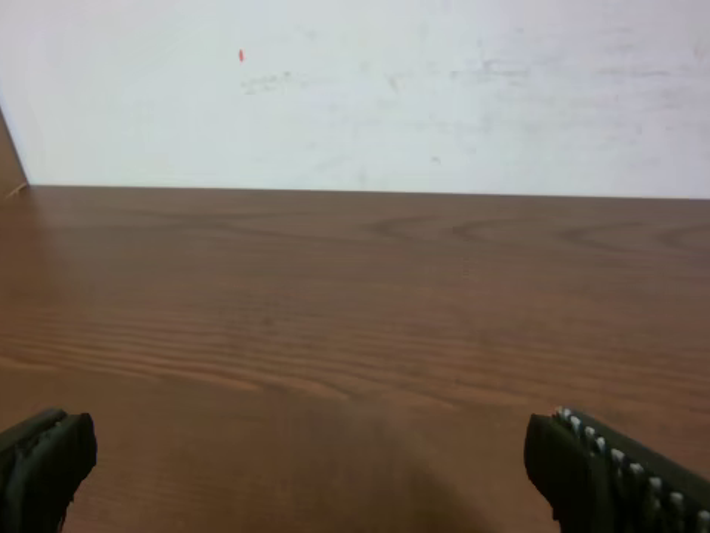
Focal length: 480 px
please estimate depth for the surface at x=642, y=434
306 mm
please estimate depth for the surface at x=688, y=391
336 mm
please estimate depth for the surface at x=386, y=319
400 mm
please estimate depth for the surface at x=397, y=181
619 mm
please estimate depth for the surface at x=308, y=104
580 mm
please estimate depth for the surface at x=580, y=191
602 mm
